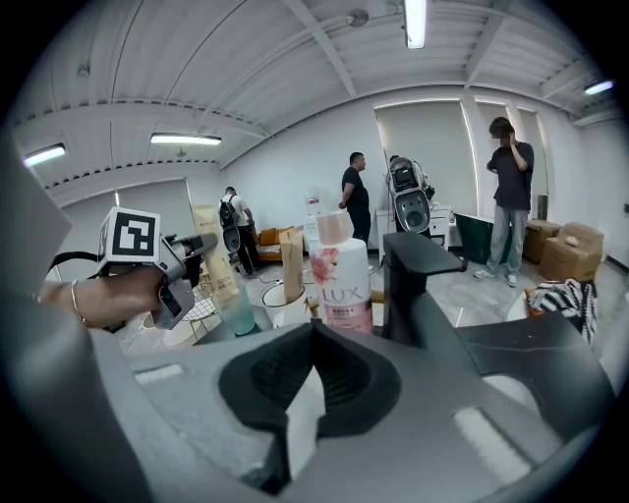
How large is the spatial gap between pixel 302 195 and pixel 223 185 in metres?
2.715

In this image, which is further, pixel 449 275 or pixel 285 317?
pixel 449 275

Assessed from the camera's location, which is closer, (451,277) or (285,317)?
(285,317)

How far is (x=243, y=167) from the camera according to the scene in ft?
10.884

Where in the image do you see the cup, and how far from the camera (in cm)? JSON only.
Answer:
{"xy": [280, 307], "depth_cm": 21.6}

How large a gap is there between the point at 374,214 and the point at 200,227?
263.5 cm

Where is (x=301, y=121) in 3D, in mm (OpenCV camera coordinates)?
(-294, -2582, 2380)

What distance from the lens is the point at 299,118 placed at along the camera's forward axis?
2.217 meters

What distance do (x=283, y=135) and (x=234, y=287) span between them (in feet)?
11.433

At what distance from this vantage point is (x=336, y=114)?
2.103m

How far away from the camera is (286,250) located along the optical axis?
0.184 meters

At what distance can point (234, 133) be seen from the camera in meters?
2.383

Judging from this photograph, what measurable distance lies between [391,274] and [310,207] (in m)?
2.565

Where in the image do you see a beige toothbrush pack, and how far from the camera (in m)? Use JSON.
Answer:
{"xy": [291, 262], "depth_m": 0.195}

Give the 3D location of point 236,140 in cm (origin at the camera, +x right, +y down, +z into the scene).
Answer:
(-185.4, -257.0, 273.5)

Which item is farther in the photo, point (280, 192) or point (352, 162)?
point (280, 192)

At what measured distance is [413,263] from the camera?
9.5cm

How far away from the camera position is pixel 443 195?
194.8 cm

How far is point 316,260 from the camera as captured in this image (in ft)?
0.512
